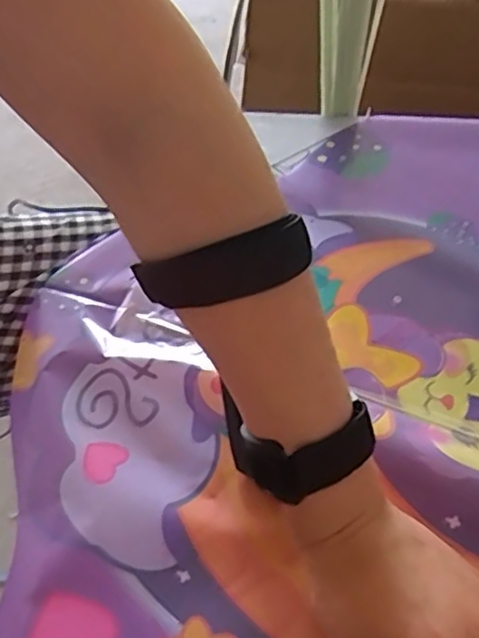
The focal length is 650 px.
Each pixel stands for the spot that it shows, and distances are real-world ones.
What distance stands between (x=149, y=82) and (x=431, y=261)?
0.322m

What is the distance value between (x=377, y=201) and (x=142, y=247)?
1.039ft

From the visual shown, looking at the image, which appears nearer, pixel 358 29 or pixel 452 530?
pixel 452 530

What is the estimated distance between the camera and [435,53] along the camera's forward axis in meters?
0.919

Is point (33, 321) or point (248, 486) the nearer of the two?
point (248, 486)

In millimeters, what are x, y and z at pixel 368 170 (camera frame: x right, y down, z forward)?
(109, -127, 572)

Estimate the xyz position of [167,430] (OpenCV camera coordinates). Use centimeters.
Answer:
(-4.5, 6.9, 39.6)

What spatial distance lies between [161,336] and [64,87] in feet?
0.805

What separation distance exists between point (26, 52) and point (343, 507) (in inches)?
9.45

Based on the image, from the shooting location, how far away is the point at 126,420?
1.310 feet

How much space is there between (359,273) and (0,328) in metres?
0.274

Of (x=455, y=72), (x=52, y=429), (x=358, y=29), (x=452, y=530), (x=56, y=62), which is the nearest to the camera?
(x=56, y=62)

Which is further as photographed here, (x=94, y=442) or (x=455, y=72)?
(x=455, y=72)

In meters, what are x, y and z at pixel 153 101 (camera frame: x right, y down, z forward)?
(-0.031, -0.077, 0.230)

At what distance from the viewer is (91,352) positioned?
43.2 centimetres

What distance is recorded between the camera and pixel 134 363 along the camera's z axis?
42.4 centimetres

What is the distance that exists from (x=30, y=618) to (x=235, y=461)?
13.6 centimetres

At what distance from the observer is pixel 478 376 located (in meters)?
0.431

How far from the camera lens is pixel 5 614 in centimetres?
32.6

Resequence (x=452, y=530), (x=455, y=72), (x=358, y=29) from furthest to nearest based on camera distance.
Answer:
(x=455, y=72)
(x=358, y=29)
(x=452, y=530)

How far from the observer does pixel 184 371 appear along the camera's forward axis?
419 mm

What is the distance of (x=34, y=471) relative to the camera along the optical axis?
14.98 inches

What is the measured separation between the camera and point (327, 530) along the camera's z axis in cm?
31.2
